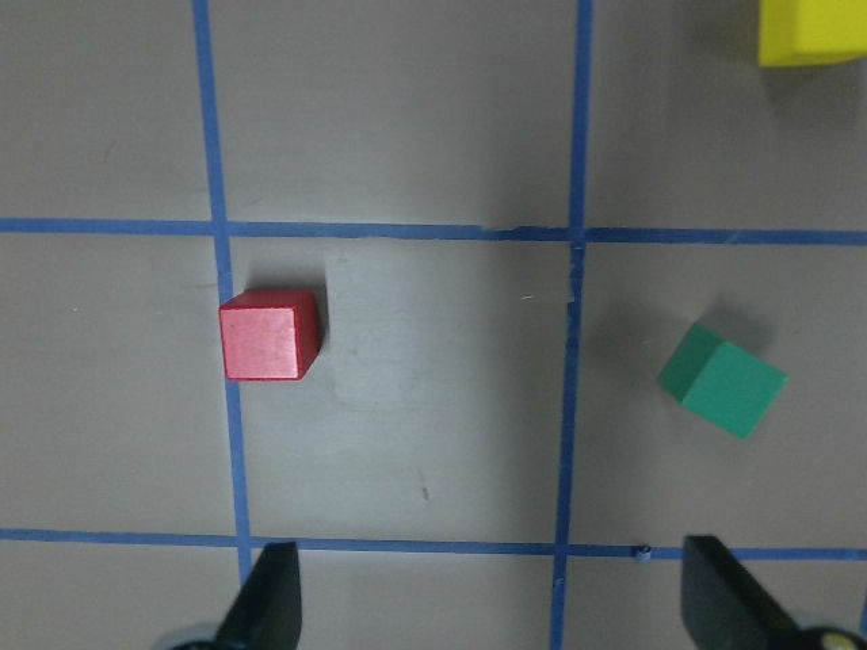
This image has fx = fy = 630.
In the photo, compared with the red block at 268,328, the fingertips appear lower.
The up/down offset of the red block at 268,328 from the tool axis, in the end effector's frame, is 3.2 cm up.
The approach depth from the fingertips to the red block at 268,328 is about 22.5 cm.
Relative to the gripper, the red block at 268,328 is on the left.
